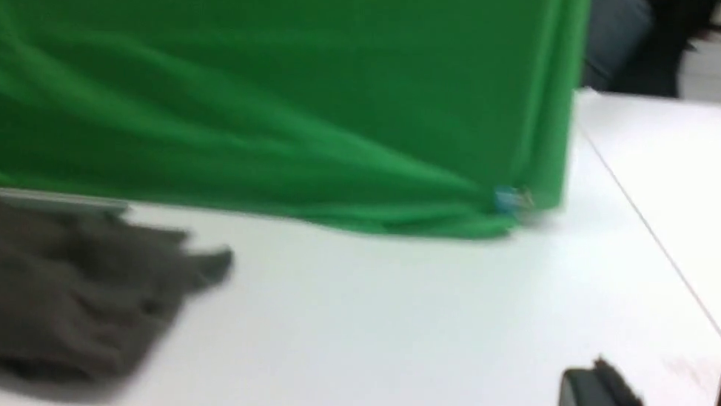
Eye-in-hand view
| closer one (point x=622, y=194, point x=13, y=124) | Point x=13, y=124 |
| closer one (point x=619, y=99, point x=294, y=189) | Point x=294, y=189 |
| closer one (point x=223, y=301, point x=377, y=207) | Point x=223, y=301 |
| lens-to-point x=352, y=358 distance | 0.499 meters |
| Distance (point x=622, y=194, point x=352, y=358) | 0.490 meters |
| d(point x=13, y=124, point x=377, y=207) | 0.377 meters |
